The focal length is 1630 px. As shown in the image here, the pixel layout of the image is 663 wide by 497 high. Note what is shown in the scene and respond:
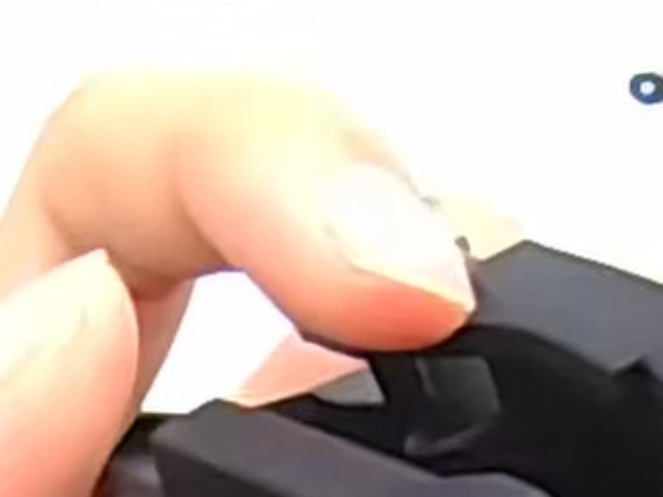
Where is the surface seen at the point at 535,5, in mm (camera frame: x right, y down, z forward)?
(25, -30, 206)

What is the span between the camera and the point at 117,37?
0.640 ft

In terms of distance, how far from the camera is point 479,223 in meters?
0.195

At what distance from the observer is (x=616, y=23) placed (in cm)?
20.6

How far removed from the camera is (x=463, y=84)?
7.88 inches

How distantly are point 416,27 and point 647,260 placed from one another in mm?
39

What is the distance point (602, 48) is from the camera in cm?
20.4

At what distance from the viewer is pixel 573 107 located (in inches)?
7.91

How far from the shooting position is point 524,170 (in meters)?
0.197

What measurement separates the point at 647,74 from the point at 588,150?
1.3 cm

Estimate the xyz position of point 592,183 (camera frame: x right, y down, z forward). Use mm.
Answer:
(30, -8, 197)

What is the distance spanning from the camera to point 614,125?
200 millimetres

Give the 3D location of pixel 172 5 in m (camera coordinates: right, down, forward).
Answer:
(-0.019, -0.030, 0.199)

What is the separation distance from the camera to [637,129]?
0.200 m
